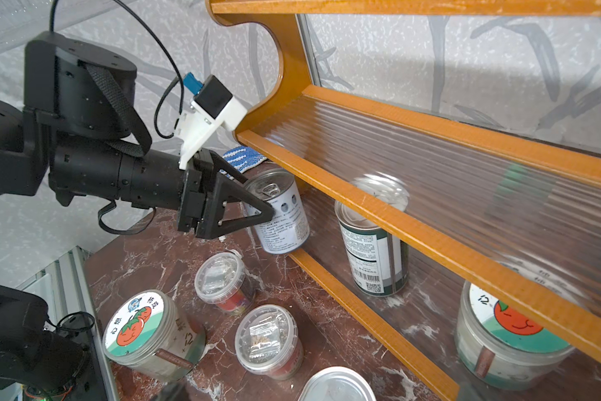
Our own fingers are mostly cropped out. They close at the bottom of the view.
Operator check: the white-labelled tin @ (283, 217) left or right of TCP? left
The white-labelled tin @ (283, 217) — how far ahead of the fingertips along the approach axis, in inches? Roughly is fine. roughly 11 inches
